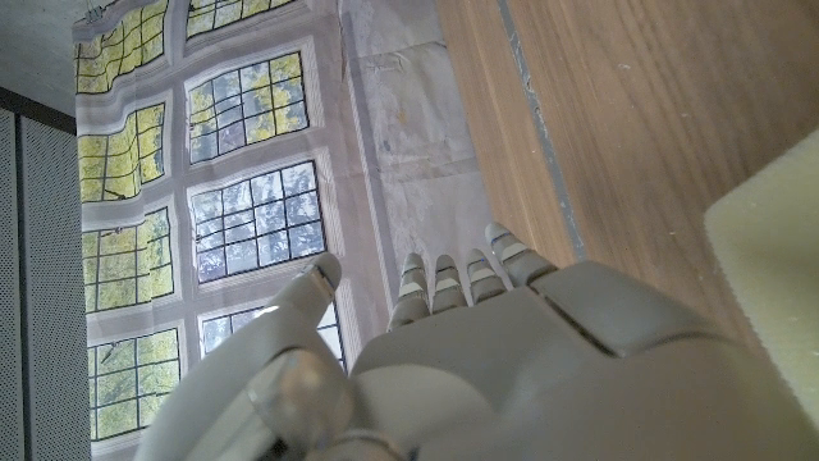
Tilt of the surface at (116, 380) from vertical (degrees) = 16
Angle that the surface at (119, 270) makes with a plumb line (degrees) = 20
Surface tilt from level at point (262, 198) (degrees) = 87
